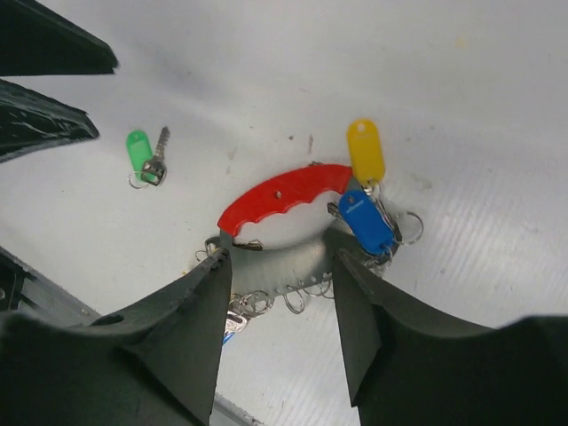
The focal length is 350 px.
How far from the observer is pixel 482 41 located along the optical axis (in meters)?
0.22

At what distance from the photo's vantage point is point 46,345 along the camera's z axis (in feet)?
0.13

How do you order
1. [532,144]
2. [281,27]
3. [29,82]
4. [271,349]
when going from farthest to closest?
[29,82], [271,349], [281,27], [532,144]

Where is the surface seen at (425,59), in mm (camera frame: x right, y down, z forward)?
(95, -106, 233)

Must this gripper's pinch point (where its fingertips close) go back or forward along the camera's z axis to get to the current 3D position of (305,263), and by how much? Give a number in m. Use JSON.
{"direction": "forward", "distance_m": 0.120}

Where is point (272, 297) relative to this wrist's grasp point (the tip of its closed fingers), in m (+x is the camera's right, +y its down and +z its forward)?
(-0.009, 0.049, 0.133)

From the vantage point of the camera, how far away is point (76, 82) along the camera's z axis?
0.34 meters

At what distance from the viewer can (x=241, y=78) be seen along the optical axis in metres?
0.28

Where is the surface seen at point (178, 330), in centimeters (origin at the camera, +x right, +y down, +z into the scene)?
(-2.3, 2.5, 7.5)

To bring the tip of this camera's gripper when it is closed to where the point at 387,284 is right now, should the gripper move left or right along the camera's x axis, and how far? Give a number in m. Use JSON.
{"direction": "right", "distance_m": 0.032}

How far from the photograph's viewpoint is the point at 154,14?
30.4cm

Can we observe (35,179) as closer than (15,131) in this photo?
No

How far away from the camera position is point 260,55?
0.27 metres

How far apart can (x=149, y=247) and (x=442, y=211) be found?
25.3 centimetres

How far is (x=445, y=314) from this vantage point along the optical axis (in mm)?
82

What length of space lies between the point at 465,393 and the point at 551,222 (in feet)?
0.72

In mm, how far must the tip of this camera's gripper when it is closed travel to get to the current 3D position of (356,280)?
49

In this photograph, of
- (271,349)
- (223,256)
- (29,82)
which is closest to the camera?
(223,256)

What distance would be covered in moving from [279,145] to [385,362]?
220mm

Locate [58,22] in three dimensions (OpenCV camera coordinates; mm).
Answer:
(-98, -84, 148)

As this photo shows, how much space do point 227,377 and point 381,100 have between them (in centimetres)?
26.1

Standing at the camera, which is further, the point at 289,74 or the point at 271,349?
the point at 271,349

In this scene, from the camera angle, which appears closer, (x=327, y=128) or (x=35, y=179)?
(x=327, y=128)

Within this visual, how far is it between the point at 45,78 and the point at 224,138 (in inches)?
8.79

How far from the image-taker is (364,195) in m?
0.24

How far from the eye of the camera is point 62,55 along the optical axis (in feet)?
0.53

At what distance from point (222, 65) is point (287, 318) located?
8.45 inches
